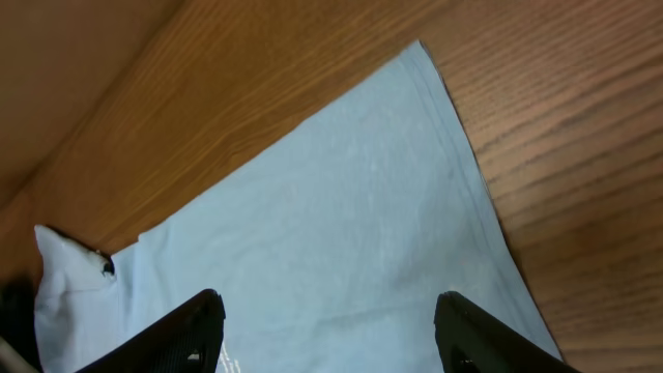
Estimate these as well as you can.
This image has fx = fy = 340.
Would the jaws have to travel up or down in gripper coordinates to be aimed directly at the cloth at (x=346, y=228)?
Down.
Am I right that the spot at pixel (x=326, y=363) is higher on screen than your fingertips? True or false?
False.
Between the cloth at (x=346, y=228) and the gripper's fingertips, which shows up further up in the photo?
The cloth at (x=346, y=228).
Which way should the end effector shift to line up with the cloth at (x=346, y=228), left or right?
Right.
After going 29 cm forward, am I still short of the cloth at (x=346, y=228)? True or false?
False.
